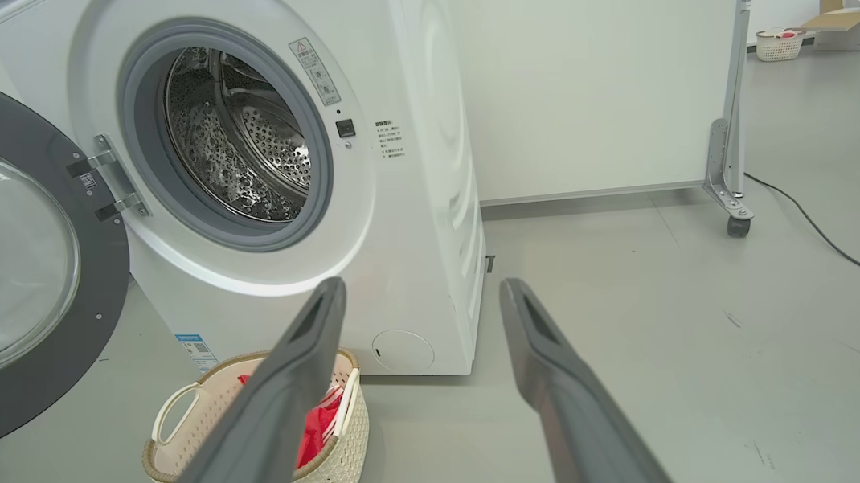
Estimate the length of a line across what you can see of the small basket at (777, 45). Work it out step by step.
Real span ~ 22.2 cm
Edges: (757, 45), (800, 45)
Span in the image = 800 - 757 = 43 px
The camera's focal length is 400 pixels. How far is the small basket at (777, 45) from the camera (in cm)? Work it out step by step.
Distance = focal length * real span / span in the image = 400 * 22.2 / 43 = 206.5 cm
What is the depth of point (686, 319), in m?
0.680
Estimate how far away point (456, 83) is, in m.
0.726
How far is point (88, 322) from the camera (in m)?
0.528
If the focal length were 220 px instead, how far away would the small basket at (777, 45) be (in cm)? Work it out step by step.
Distance = focal length * real span / span in the image = 220 * 22.2 / 43 = 113.6 cm
